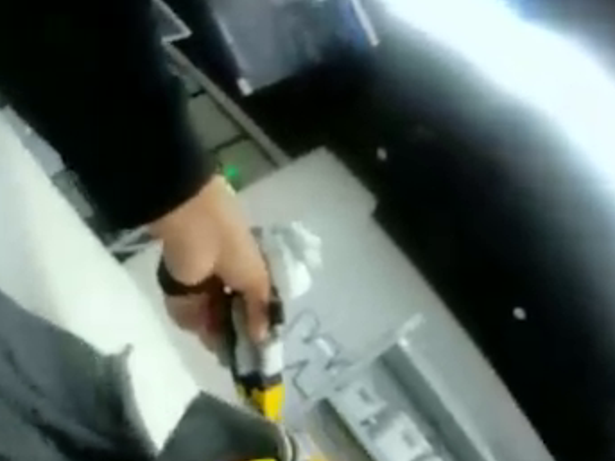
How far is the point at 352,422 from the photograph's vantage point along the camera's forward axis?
6.980 feet

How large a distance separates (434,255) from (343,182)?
1121 mm

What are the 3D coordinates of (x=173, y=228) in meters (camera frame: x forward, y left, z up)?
(0.267, 0.098, 0.003)

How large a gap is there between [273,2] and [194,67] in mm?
4613

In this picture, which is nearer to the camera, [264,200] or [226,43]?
[226,43]

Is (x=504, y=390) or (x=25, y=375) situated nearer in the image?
(x=25, y=375)

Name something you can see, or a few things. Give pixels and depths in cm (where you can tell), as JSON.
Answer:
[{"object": "towel", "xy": [25, 417], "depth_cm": 15.9}, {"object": "dark sleeve", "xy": [69, 38]}]

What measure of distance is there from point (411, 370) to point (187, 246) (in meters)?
2.549

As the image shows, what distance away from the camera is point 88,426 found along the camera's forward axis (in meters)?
0.224

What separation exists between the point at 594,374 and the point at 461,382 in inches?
49.00

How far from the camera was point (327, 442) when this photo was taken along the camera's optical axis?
2.644 metres

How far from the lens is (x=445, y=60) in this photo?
8.087 ft

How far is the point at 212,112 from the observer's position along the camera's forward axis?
15.410 feet

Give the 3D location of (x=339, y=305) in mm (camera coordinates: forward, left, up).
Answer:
(3217, -282, -643)

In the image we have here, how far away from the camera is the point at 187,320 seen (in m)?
0.324

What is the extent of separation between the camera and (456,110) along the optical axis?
2.604 metres

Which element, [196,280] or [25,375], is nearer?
[25,375]

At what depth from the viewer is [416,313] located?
3.264m
